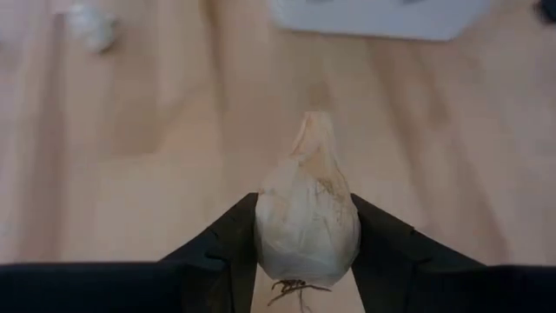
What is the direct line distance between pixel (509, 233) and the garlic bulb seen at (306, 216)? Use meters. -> Approximately 0.19 m
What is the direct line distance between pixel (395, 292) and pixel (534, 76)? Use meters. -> Approximately 0.28 m
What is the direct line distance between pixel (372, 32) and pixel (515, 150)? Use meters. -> Approximately 0.15 m
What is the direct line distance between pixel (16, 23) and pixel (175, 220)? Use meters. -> Approximately 0.23 m
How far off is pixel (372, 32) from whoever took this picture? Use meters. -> Approximately 0.25 m
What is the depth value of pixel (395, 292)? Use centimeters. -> Approximately 7 cm
